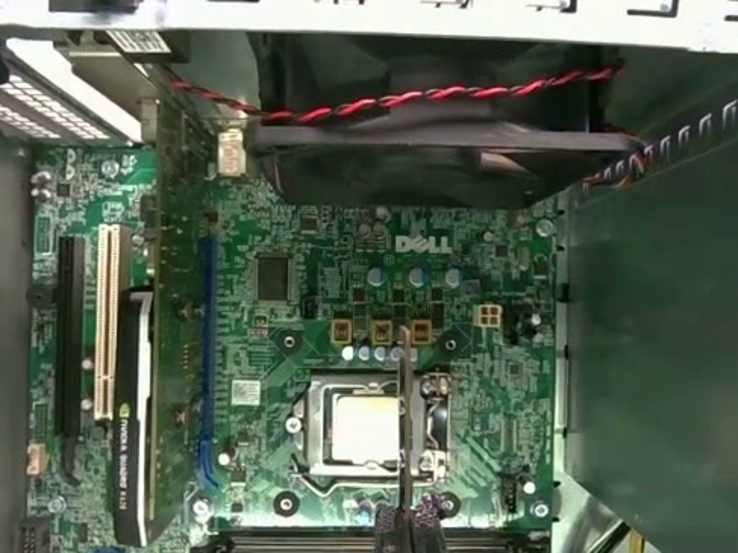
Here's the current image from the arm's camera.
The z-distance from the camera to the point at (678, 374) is 19 centimeters.
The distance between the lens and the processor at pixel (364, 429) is 27 centimeters.
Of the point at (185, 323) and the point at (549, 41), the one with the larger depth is the point at (185, 323).
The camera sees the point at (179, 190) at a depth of 23 centimeters.
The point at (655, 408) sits 20 centimeters from the camera.
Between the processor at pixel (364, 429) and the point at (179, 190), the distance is 13 centimeters.
